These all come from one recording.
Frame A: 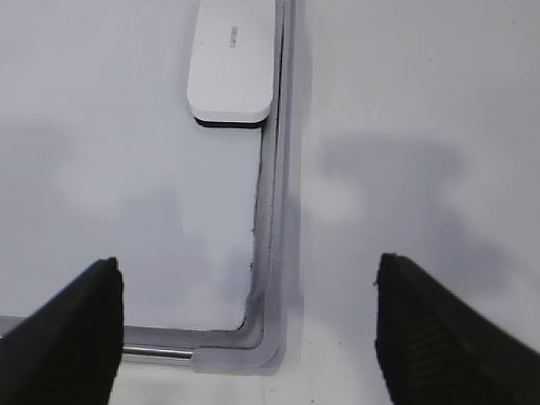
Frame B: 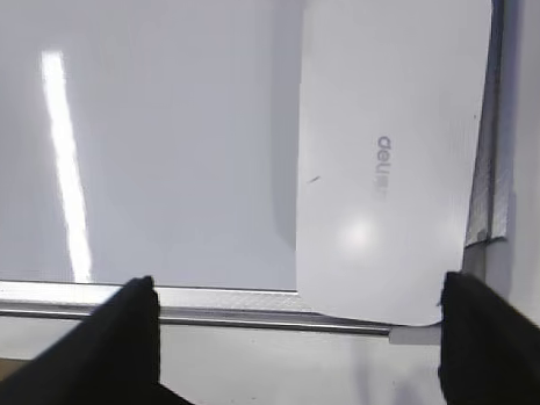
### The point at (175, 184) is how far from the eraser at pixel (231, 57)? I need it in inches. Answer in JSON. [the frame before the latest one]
{"estimate_in": 4.1}

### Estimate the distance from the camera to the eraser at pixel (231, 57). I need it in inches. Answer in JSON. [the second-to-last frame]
{"estimate_in": 14.8}

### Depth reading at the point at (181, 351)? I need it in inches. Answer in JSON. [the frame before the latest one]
{"estimate_in": 11.3}

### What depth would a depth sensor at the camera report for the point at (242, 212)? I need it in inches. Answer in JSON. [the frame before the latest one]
{"estimate_in": 13.5}

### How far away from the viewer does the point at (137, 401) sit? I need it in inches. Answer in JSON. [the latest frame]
{"estimate_in": 4.3}

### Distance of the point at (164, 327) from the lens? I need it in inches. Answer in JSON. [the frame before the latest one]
{"estimate_in": 11.7}

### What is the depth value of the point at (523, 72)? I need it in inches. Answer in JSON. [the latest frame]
{"estimate_in": 8.5}

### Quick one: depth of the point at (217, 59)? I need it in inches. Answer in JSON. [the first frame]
{"estimate_in": 14.7}

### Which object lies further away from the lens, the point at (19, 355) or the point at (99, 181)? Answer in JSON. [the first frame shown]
{"estimate": "point at (99, 181)"}

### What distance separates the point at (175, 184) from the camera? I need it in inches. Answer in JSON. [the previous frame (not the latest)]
{"estimate_in": 13.9}

